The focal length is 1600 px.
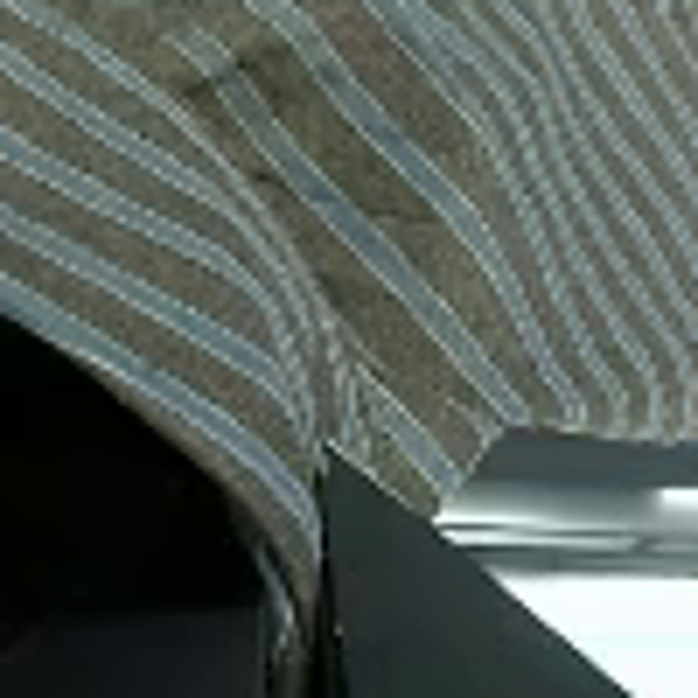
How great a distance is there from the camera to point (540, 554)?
17.62 inches

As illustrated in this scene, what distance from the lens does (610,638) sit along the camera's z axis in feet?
1.48

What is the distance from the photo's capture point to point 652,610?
0.45m

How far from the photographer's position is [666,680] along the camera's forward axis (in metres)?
0.45
